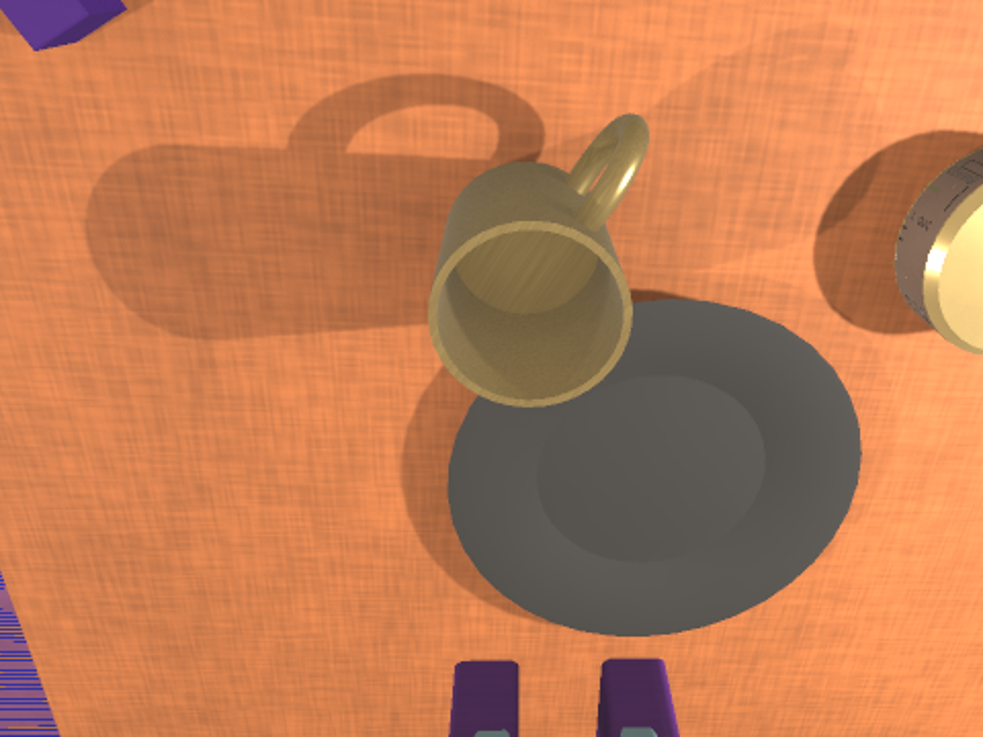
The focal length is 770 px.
How far are the gripper fingertips from the plate located at <662, 478>? No need to be exact. -> Around 28 centimetres.
Would the tool's pointing direction hit within 2 centimetres of the mug located at <533, 283>? Yes or no? -> No.
Robot, how far are your fingertips from the spot at pixel <486, 432>? No need to be exact. -> Around 25 centimetres.
the spot at pixel <146, 109> less than 18 centimetres from the end effector fingertips
Yes or no? -> No.
fingertips—the spot at pixel <164, 336> distance? No need to be exact. -> Around 29 centimetres.
How far forward, along the gripper's axis, is the mug located at <533, 283> from the tips of the jaws? No need to be exact. -> Around 24 centimetres.
